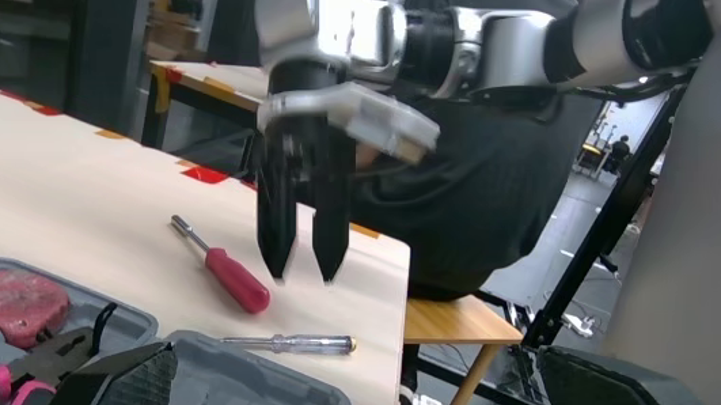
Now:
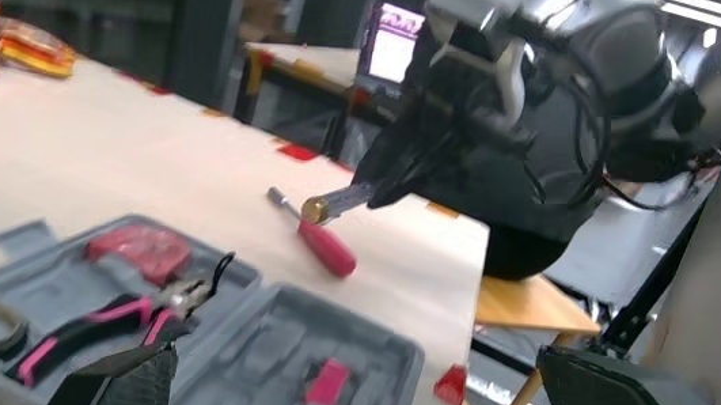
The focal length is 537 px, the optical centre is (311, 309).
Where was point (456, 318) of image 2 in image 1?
[383, 351]
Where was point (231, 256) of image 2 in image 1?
[113, 306]
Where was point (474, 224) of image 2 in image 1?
[395, 244]
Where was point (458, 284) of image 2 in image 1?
[383, 312]
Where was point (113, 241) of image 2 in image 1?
out of view
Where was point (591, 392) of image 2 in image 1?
on the gripper
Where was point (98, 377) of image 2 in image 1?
on the gripper
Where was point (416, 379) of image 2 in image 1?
out of view
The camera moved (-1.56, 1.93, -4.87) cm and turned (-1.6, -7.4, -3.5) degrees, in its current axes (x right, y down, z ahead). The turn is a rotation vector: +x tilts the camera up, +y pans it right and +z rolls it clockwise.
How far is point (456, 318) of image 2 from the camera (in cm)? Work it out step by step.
In image 1: (383, 351)
Lens distortion: small
Without the rotation = (383, 351) rotated by (1.6, 7.4, 3.5) degrees = (453, 343)
Parallax in y = 343 - 318 = 25 px
Pixels from centre = 343 - 309 = 34 px
Depth = (focal length * move down - pixels from centre * move ahead) / parallax = (537 * 1.93 - 34 * (-4.87)) / 25 = (1036.41 - (-165.58)) / 25 = 1201.99 / 25 = 48.1 cm
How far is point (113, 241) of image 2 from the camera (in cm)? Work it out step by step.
In image 1: out of view, so can't triangulate
Depth ~ 36.6 cm
